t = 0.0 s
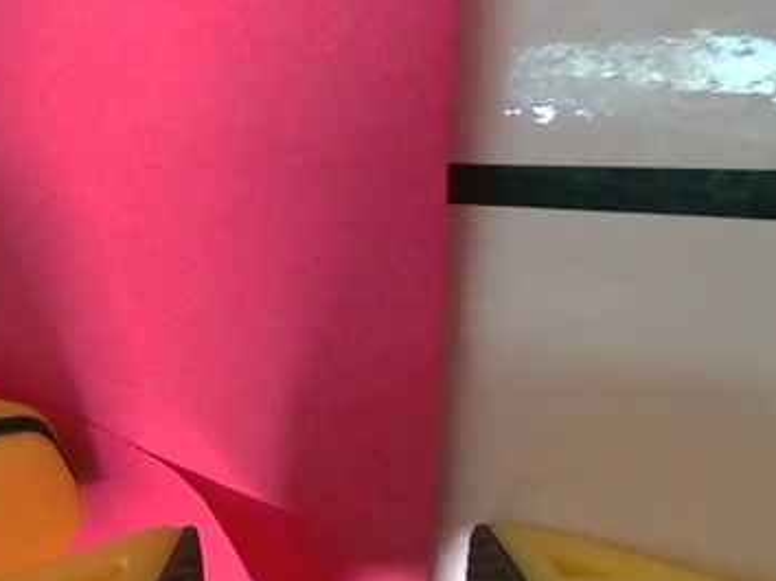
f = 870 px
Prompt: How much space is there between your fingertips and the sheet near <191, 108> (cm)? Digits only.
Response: 5.4

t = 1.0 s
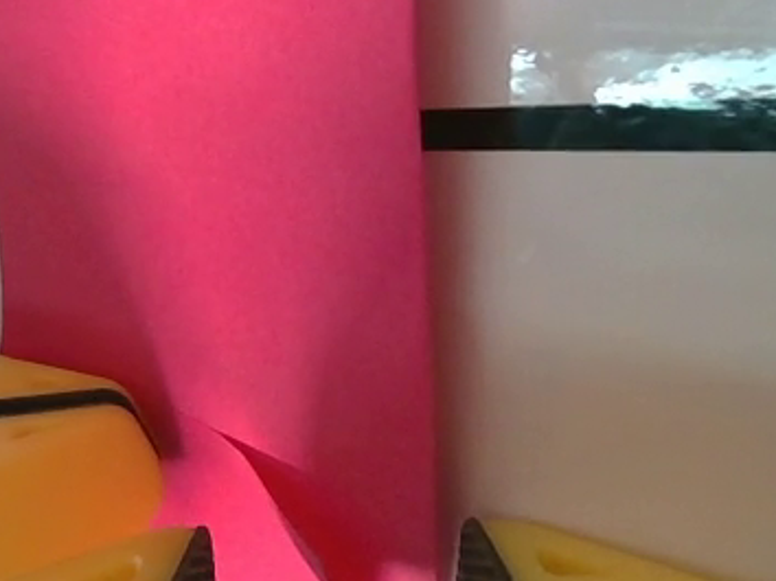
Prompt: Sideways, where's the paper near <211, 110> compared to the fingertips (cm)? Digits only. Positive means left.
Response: +1.5

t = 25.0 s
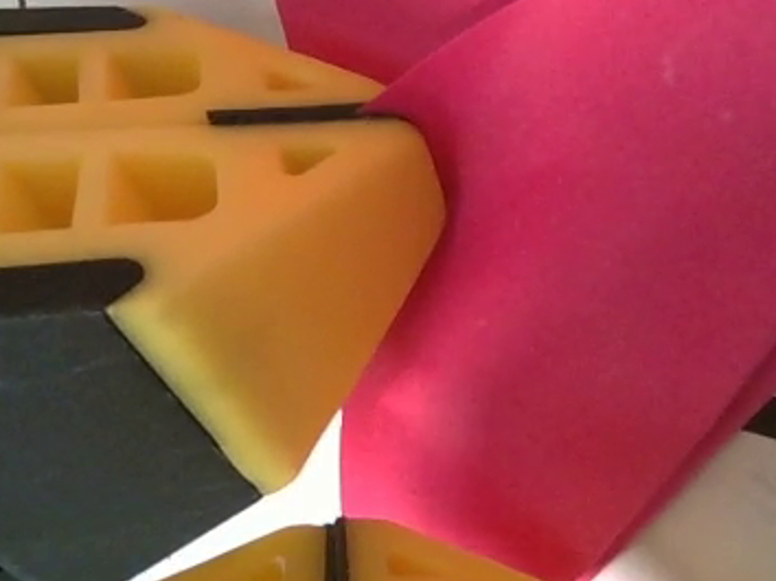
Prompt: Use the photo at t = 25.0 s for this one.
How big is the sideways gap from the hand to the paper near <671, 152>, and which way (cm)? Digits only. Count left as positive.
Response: -2.9

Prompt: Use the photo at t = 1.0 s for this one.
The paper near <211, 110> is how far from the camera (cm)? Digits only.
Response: 10.3

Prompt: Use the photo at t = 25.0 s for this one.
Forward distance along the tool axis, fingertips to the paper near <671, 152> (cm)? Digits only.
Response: 0.5

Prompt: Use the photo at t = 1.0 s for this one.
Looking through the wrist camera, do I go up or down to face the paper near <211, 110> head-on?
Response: up

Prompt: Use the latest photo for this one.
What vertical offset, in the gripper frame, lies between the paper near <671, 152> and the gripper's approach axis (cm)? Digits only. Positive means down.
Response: -4.6

